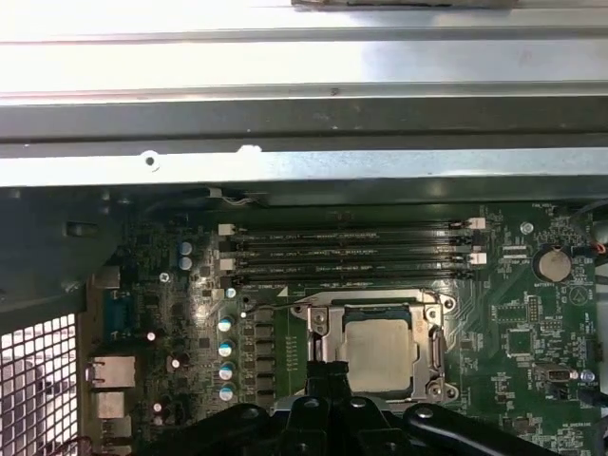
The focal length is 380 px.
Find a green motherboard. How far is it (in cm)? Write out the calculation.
Pixel: (218, 282)
Endpoints: (130, 329), (596, 329)
Size in pixels = 596 - 130 = 466 px
Real size ~ 29.2 cm
Depth = focal length * real size / size in pixels = 380 * 29.2 / 466 = 23.8 cm
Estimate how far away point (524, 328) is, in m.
0.236
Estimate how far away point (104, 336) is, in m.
0.219
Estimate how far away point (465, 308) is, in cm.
23.6
